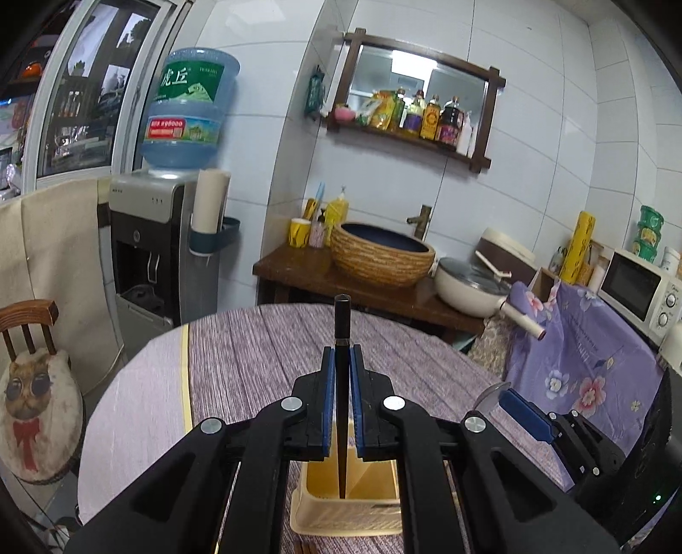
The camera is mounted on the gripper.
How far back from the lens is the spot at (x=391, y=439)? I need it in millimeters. About 66 mm.
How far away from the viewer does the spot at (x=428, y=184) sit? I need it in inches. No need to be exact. About 41 in.
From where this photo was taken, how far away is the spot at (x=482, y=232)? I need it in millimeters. About 1082 mm.
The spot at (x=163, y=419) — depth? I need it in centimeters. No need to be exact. About 25 cm.
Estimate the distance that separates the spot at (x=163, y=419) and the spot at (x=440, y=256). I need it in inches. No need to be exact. About 46 in.
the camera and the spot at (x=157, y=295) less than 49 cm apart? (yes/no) No.
